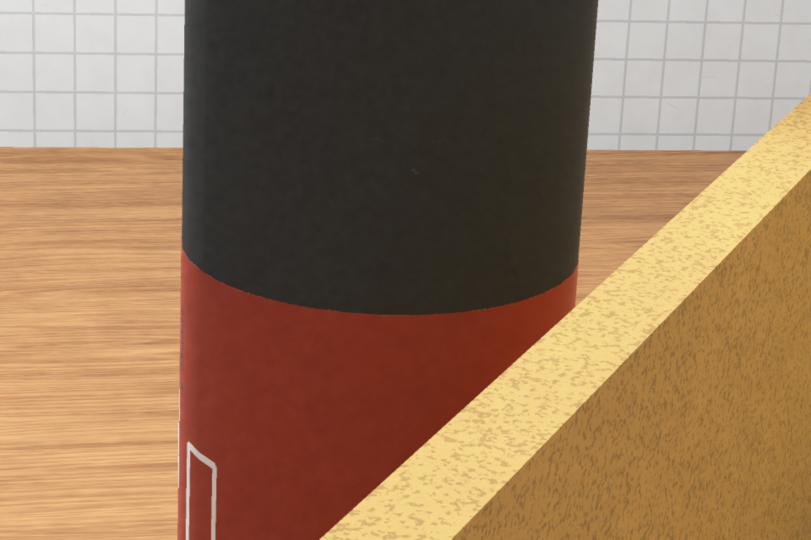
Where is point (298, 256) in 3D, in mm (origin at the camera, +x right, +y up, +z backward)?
(-22, 3, -447)

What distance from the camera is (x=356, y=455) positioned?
458mm

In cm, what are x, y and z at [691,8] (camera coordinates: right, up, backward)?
(41.9, 38.4, -322.8)

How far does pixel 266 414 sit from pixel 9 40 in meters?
2.72

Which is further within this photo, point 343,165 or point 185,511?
point 185,511

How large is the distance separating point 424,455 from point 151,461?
1.98 metres

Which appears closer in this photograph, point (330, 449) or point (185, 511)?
point (330, 449)

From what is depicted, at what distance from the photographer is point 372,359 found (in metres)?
0.45

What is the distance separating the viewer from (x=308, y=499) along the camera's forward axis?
0.46 meters

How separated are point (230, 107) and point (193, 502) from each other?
95 mm

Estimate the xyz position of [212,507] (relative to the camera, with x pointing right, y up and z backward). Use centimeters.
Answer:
(-4.2, -5.2, -48.0)

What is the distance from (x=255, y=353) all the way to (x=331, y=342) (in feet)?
0.06

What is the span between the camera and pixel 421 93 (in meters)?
0.43

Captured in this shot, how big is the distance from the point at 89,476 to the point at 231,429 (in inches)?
67.15

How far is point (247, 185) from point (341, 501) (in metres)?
0.07

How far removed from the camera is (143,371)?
2.40 metres

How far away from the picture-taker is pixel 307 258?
44.6 cm

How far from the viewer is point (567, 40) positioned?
1.469ft

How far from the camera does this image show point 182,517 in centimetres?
49.7

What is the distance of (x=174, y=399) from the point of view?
7.649 feet
